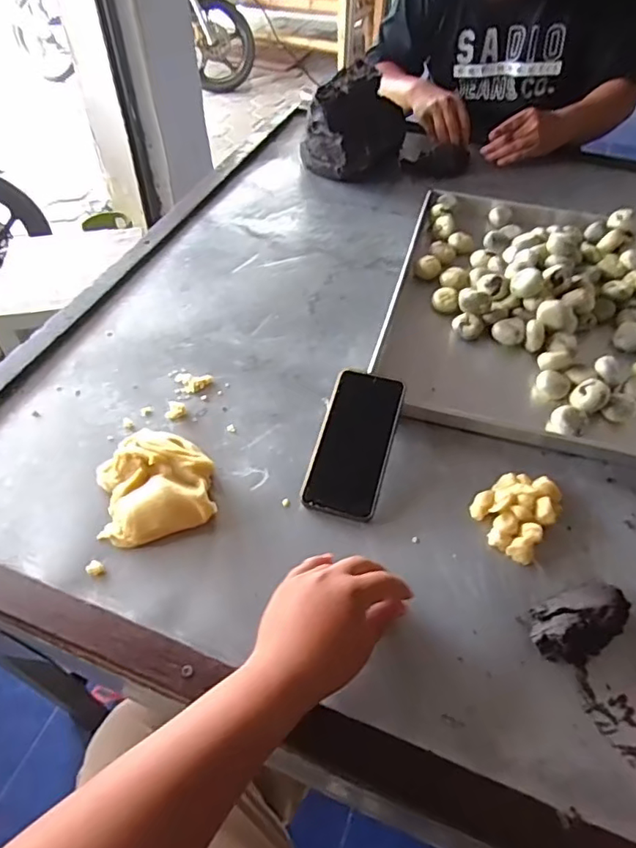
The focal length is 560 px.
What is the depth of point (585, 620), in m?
0.472
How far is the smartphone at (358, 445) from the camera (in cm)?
60.0
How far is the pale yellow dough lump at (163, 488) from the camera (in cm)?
57.7
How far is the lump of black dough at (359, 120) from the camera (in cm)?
105.6
